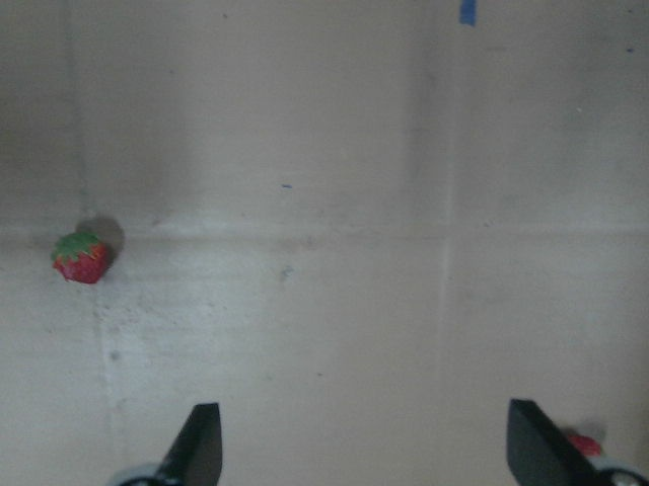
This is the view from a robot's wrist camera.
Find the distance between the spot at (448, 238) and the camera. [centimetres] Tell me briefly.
33 cm, roughly.

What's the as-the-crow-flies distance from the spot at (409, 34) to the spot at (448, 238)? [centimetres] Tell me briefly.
approx 14 cm

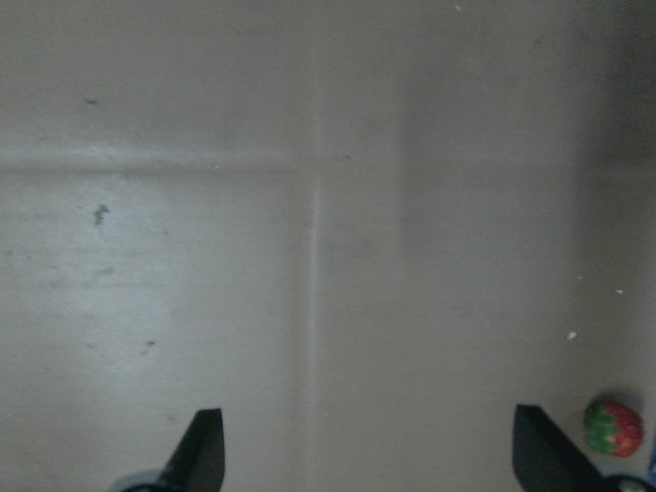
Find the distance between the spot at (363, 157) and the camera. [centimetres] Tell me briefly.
27 cm, roughly.

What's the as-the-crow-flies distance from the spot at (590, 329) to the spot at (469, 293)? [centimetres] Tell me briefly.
approx 8 cm

